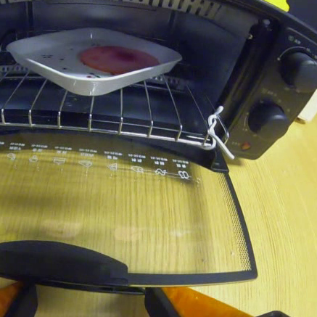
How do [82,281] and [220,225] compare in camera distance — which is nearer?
[82,281]

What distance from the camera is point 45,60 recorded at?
7.25 inches

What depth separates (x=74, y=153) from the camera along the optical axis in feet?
0.725

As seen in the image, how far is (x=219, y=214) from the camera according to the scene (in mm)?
216

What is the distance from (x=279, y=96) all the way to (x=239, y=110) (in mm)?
42

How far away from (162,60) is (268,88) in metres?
0.116

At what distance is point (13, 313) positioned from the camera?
0.074 metres

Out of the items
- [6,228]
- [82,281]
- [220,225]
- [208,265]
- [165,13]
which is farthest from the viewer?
[165,13]

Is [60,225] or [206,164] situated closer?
[60,225]

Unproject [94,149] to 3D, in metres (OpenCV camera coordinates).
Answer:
(-0.063, -0.011, 0.231)

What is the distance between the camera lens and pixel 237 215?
219 mm

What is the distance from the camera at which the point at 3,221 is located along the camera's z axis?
150mm

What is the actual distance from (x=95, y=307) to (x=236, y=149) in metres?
0.211

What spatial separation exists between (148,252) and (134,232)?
0.021 m

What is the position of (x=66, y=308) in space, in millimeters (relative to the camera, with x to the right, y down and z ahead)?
(-55, 116, 120)

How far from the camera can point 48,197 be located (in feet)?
0.584

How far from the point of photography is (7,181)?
177 millimetres

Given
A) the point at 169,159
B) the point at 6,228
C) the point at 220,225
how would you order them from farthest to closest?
the point at 169,159, the point at 220,225, the point at 6,228

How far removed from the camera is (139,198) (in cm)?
20.2

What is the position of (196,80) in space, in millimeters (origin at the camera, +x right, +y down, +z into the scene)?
(48, -101, 257)

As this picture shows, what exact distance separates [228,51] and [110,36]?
147 millimetres

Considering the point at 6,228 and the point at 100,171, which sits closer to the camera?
the point at 6,228

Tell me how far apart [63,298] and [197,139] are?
173mm
